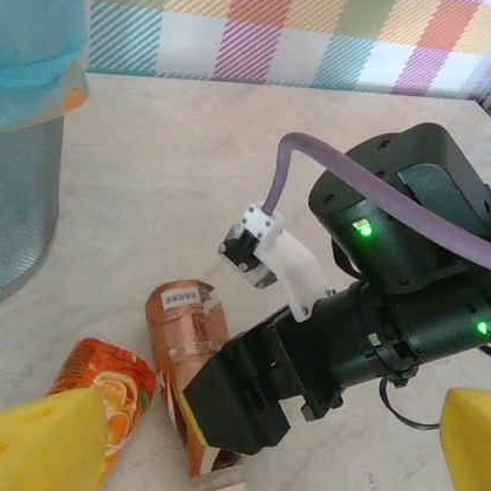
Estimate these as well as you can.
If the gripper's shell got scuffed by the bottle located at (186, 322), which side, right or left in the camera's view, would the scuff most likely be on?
Left
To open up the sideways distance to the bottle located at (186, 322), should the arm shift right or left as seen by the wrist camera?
Right
